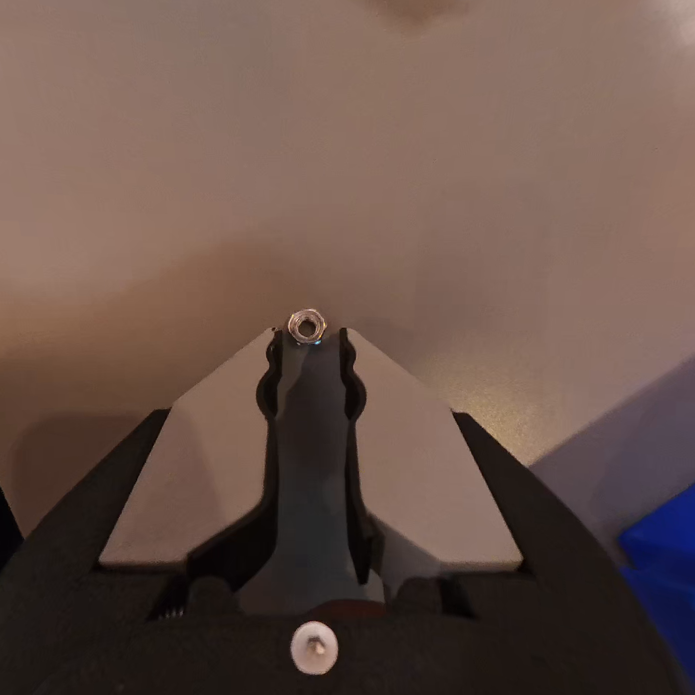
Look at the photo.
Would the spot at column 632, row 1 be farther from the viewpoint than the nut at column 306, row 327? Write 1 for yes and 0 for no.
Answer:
1
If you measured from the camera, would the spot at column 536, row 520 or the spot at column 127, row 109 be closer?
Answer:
the spot at column 536, row 520
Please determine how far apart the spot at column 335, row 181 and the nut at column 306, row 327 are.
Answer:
65 mm
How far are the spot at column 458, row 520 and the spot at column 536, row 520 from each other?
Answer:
13 mm
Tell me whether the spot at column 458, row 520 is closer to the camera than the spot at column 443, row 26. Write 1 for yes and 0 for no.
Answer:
1
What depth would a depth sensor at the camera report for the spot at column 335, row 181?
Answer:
174 mm
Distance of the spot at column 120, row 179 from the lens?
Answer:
166 mm
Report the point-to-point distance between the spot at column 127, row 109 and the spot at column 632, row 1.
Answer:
236 mm
